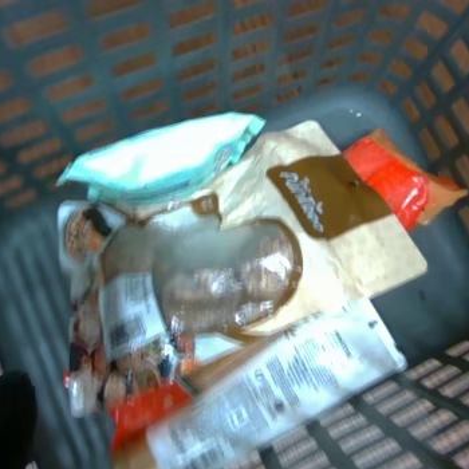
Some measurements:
### Along the approach direction, how far must the gripper still advance to reach the teal packet at (x=146, y=169)?
(A) 19.8 centimetres
(B) 32.8 centimetres
A

### Hey, is the hand aimed at the teal packet at (x=146, y=169) to within about 3 centimetres?
(A) Yes
(B) No
B

